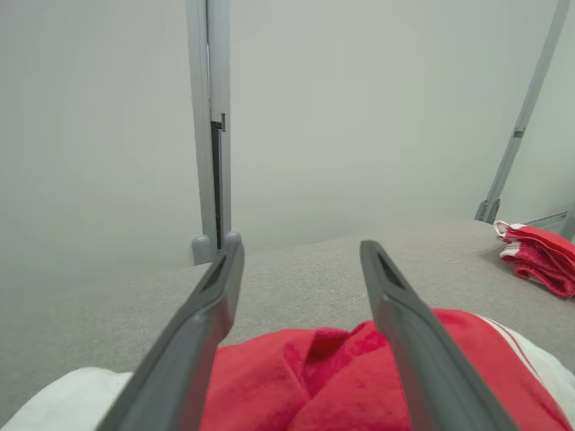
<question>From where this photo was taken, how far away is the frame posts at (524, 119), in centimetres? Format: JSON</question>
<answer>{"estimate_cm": 92.1}</answer>
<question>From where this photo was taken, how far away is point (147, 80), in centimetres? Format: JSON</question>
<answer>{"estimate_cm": 51.5}</answer>
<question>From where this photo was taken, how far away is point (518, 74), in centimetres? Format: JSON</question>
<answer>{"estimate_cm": 84.6}</answer>
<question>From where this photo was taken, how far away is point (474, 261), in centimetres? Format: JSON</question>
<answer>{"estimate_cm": 39.7}</answer>
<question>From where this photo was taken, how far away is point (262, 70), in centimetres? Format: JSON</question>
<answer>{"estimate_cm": 57.8}</answer>
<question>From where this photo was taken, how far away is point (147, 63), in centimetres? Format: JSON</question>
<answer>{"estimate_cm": 50.6}</answer>
